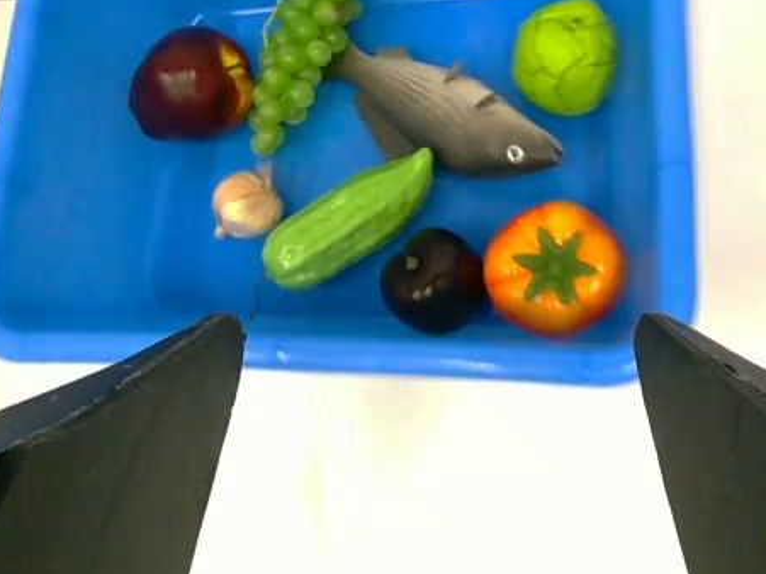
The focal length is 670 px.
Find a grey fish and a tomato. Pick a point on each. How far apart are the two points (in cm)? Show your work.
Grey fish: at (413, 106), depth ≈ 43.7 cm
Tomato: at (557, 262), depth ≈ 36.5 cm
Difference across the image ≈ 13.0 cm
Depth difference = 43.7 - 36.5 = 7.2 cm
Total distance = sqrt(difference across the image^2 + depth difference^2) = sqrt(13.0^2 + 7.2^2) = 14.9 cm
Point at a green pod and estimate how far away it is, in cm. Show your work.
Location: (357, 216)
Opposite edges: (267, 275), (431, 170)
Size in the image = sqrt((431 - 267)^2 + (275 - 170)^2) = 195 px
True size ≈ 12.2 cm
Depth = focal length * true size / size in the image = 670 * 12.2 / 195 = 41.9 cm
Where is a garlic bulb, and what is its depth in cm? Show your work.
Location: (247, 208)
Opposite edges: (234, 173), (254, 236)
Size in the image = sqrt((254 - 234)^2 + (236 - 173)^2) = 66 px
True size ≈ 4.5 cm
Depth = focal length * true size / size in the image = 670 * 4.5 / 66 = 45.7 cm
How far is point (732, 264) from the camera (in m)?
0.42
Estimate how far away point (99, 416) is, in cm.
8.8
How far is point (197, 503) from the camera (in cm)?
12.3
